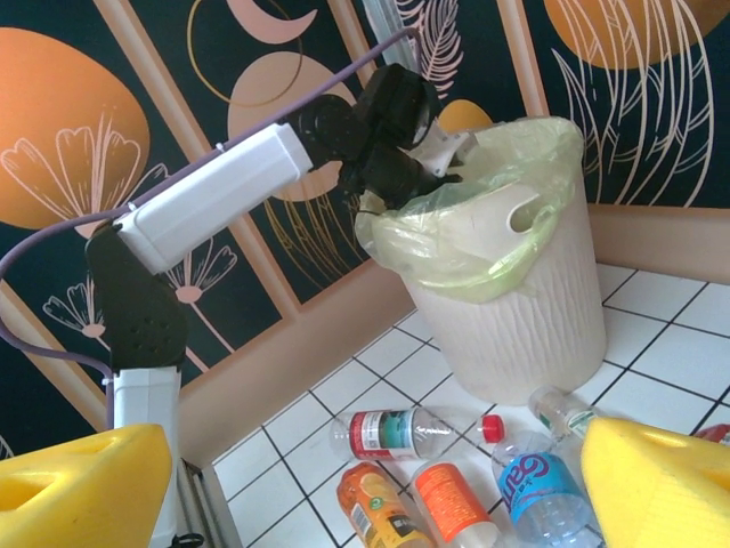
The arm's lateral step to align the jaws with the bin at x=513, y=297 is 15.8 cm right.
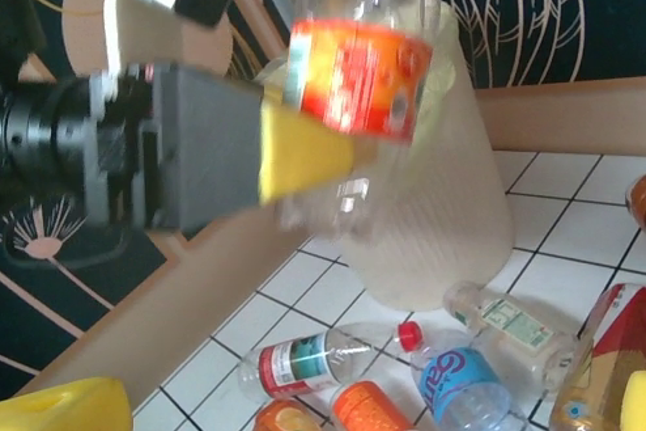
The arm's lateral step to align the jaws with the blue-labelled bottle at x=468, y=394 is 8.7 cm right.
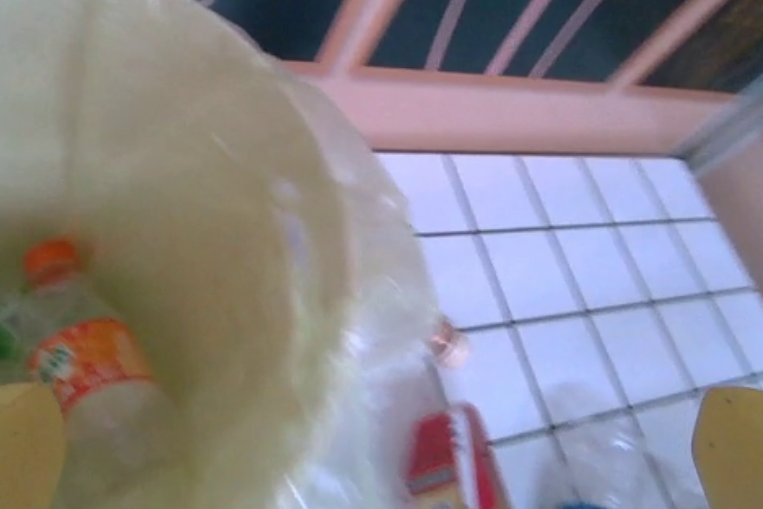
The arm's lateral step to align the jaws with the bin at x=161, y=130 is 9.9 cm left.
